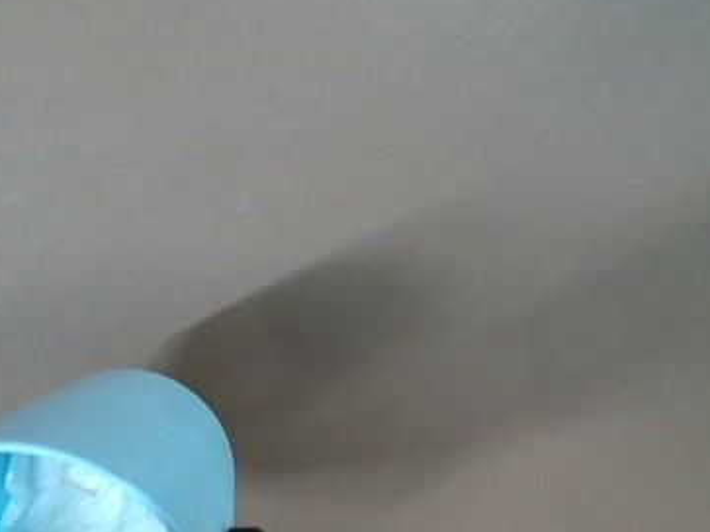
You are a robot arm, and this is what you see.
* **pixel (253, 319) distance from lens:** 9 inches
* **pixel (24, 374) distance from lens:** 9 inches
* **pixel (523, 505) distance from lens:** 10 inches
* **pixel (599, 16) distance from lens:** 8 inches
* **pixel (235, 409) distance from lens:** 9 inches
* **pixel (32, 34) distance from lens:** 8 inches
